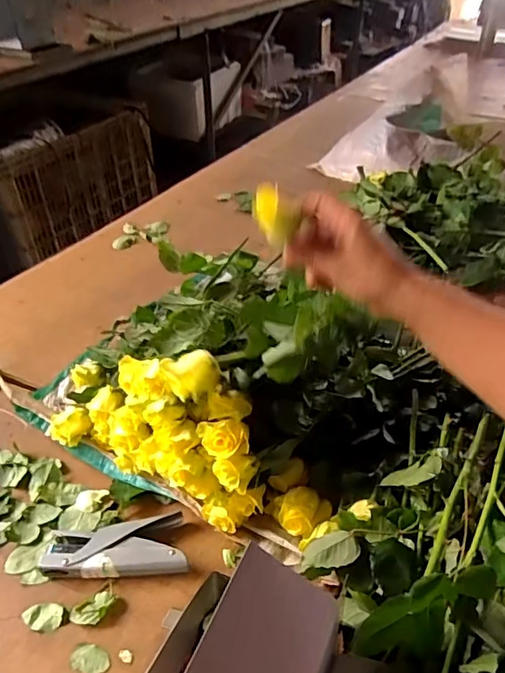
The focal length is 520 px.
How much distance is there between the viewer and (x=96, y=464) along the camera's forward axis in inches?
25.95

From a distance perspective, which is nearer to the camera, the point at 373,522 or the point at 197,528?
the point at 373,522

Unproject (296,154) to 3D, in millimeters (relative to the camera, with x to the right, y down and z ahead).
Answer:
(145, -525, 1731)

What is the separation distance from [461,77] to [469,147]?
1.775ft

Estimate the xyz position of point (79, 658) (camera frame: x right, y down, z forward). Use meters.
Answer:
(-0.166, 0.308, 0.457)

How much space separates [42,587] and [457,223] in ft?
3.089

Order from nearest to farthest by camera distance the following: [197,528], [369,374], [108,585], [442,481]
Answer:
[442,481] < [108,585] < [197,528] < [369,374]

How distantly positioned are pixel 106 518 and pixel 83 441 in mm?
124

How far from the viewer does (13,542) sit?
57.0 cm

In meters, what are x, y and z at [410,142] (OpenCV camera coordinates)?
(0.414, -0.475, 1.448)

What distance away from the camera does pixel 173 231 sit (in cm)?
124.8

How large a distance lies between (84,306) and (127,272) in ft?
0.426

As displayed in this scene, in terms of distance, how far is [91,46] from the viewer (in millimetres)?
2641

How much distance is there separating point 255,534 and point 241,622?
4.48 inches

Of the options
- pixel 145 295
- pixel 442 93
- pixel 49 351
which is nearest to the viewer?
pixel 49 351

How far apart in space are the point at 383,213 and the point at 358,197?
8.3 centimetres

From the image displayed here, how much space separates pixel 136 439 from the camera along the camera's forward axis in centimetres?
58.4

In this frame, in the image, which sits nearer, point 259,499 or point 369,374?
point 259,499

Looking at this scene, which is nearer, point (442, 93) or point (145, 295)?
point (145, 295)

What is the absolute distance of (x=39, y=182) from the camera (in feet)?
8.225

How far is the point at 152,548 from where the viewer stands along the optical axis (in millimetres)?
533

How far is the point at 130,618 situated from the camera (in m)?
0.489

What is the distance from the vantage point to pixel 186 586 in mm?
510
